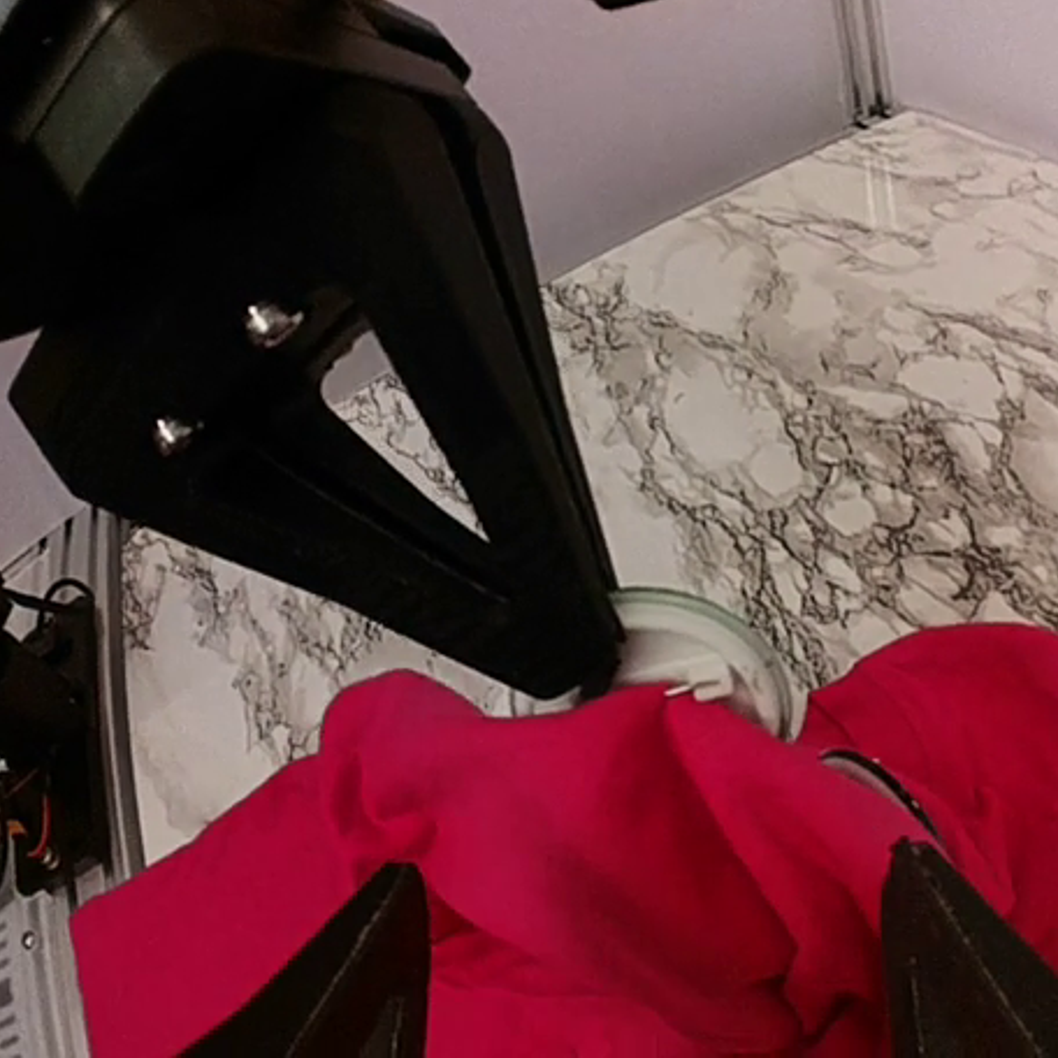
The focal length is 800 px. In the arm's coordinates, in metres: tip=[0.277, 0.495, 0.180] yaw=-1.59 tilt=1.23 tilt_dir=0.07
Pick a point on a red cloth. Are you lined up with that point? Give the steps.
Red cloth: at (655, 878)
Spot straight below the gripper: (680, 928)
Offset right in the image ~ -0.002 m
Offset up in the image ~ 0.007 m
Image right, in the arm's axes = (cos(yaw), sin(yaw)) = (cos(-1.59), sin(-1.59)) = (-0.019, -1.000)
Image up, in the arm's axes = (-sin(yaw), cos(yaw)) = (1.000, -0.019)
Move = offset right * image right + offset up * image up = -0.002 * (-0.019, -1.000) + 0.007 * (1.000, -0.019) = (0.007, 0.002) m
Goal = tip + move = (0.277, 0.495) + (0.007, 0.002) = (0.284, 0.497) m
Distance to move = sqrt(0.007**2 + 0.002**2) = 0.007 m
Lined up (within 0.02 m)? 0.007 < 0.02, so yes
